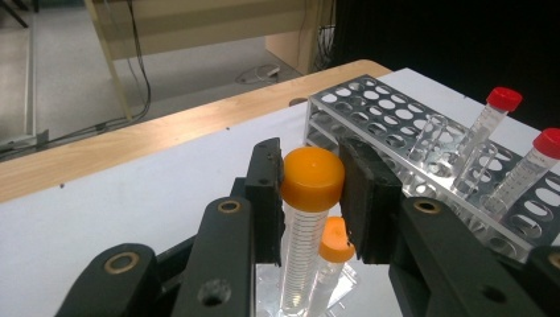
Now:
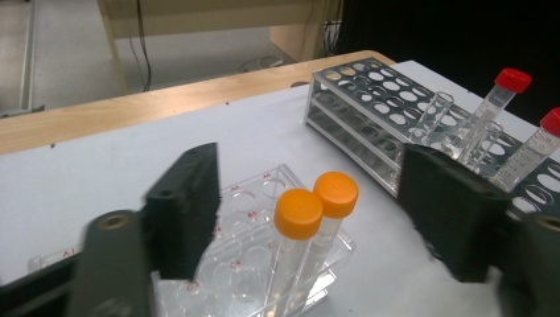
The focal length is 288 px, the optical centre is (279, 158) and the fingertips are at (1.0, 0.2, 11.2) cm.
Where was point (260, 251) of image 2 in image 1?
[271, 290]
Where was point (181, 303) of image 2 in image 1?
out of view
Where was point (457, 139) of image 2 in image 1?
[454, 156]
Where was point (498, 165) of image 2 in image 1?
[496, 182]
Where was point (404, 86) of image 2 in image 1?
[400, 103]
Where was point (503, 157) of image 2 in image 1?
[501, 173]
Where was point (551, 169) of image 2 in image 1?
[550, 182]
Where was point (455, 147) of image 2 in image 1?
[452, 165]
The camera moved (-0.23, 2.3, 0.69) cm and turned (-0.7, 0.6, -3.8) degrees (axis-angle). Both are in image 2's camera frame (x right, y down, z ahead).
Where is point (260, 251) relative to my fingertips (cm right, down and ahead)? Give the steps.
In image 1: (271, 290)
Lens distortion: small
Corrected for the turn = (271, 290) rotated by (0.7, -0.6, 3.8) degrees = (259, 285)
Parallax in y = 285 - 251 = 34 px
Pixels from centre = 285 - 158 = 127 px
Depth = (focal length * move down - pixels from centre * move ahead) / parallax = (288 * 2.3 - 127 * 0.69) / 34 = (662.4 - 87.63) / 34 = 574.77 / 34 = 16.9 cm
Right of the camera = (x - centre x) * depth / focal length = (260 - 279) * 16.9 / 288 = -1.1 cm
Down from the camera = (y - centre y) * depth / focal length = (251 - 158) * 16.9 / 288 = 5.5 cm
Offset = (right, down, depth) - fingertips = (-1.1, 5.5, 16.9) - (1.0, 0.2, 11.2) = (-2.1, 5.3, 5.7) cm
Between the fingers? no
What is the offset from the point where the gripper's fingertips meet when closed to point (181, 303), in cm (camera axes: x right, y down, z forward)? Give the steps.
In image 1: out of view, so can't triangulate
Depth: about 13.8 cm
Right of the camera = (x - centre x) * depth / focal length = (181 - 279) * 13.8 / 288 = -4.7 cm
Down from the camera = (y - centre y) * depth / focal length = (303 - 158) * 13.8 / 288 = 6.9 cm
Offset = (right, down, depth) - fingertips = (-4.7, 6.9, 13.8) - (1.0, 0.2, 11.2) = (-5.7, 6.7, 2.6) cm
Between the fingers? no
